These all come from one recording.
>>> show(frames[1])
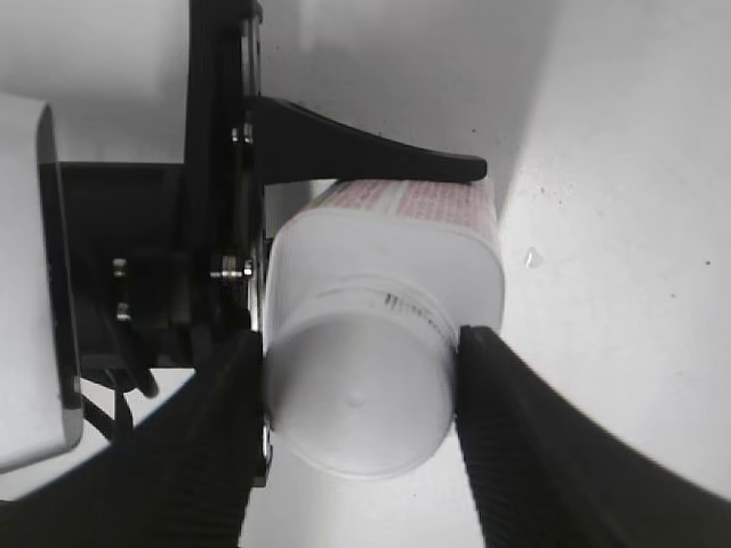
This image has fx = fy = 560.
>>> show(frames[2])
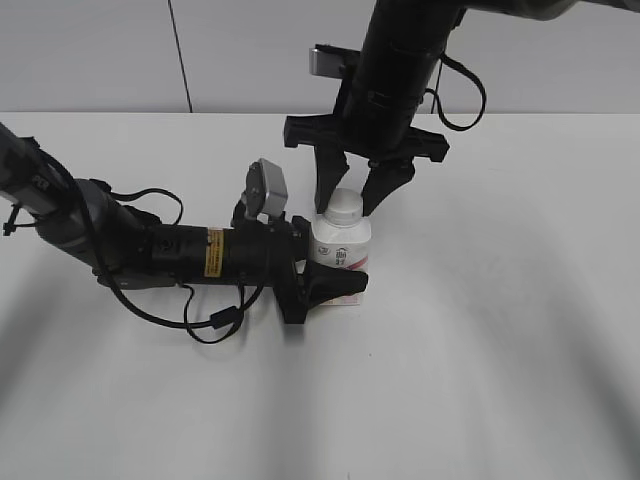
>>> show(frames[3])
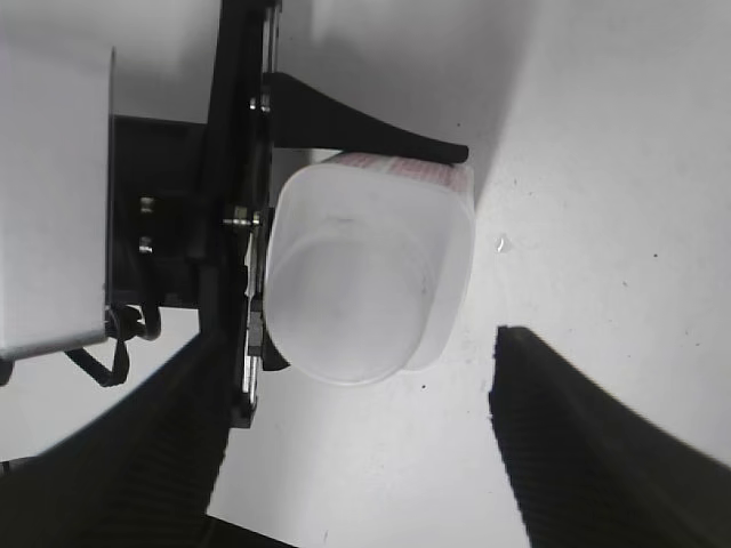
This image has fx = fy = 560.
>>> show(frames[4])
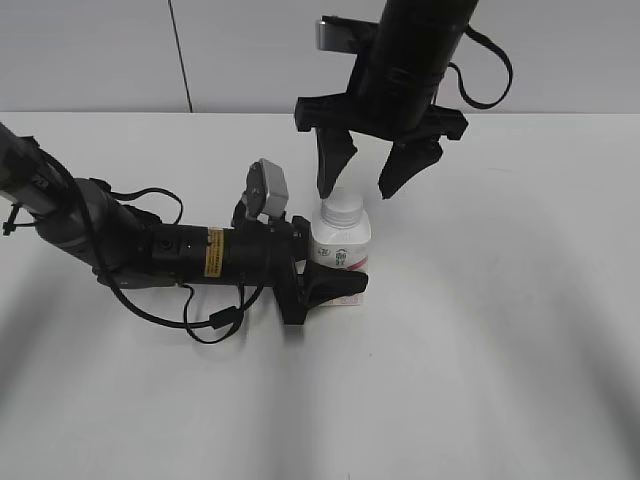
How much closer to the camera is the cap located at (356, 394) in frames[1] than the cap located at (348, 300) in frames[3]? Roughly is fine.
23 mm

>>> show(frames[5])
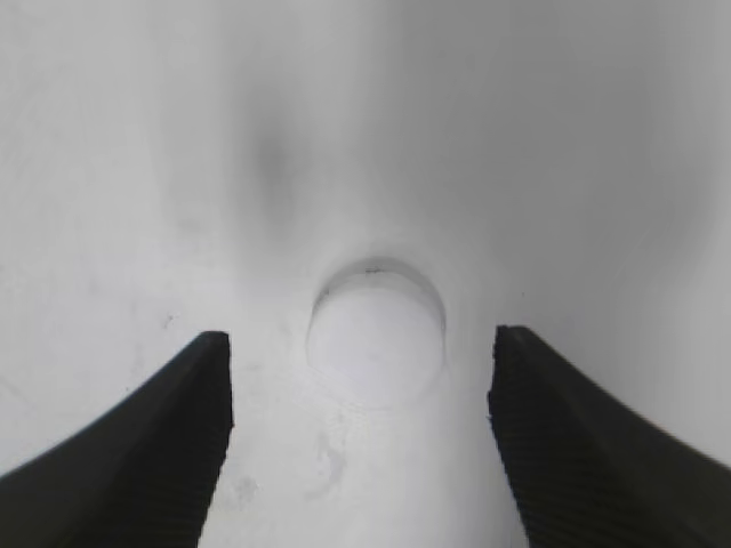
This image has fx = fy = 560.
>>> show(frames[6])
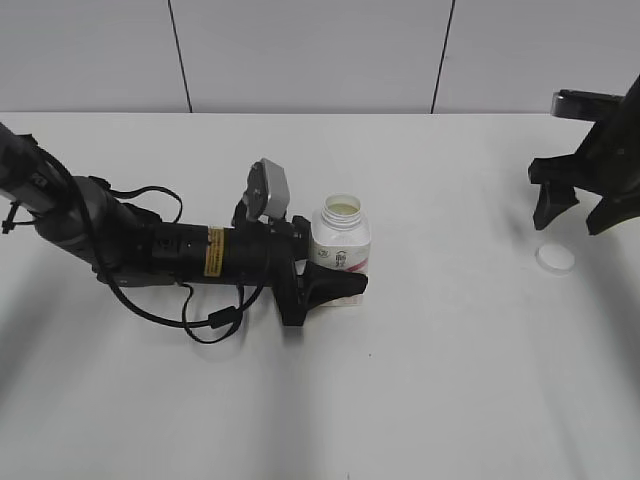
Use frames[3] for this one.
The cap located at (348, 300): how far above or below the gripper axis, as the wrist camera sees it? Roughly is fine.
10 mm up

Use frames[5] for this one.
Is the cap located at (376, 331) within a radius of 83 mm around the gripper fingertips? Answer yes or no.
yes

